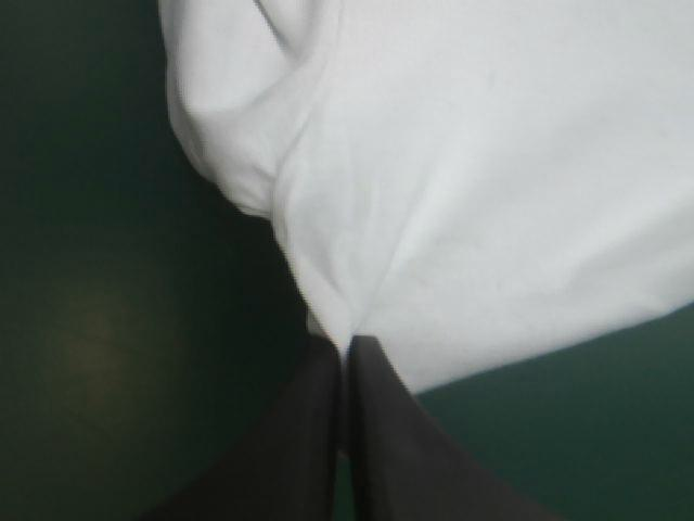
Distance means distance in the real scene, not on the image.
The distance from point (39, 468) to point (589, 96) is 241 millimetres.
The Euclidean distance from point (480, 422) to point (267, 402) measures 79 millimetres.
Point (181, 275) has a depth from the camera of 202 millimetres.
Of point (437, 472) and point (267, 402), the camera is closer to point (437, 472).
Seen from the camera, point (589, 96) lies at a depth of 193 millimetres.
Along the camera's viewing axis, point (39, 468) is 199 millimetres out.
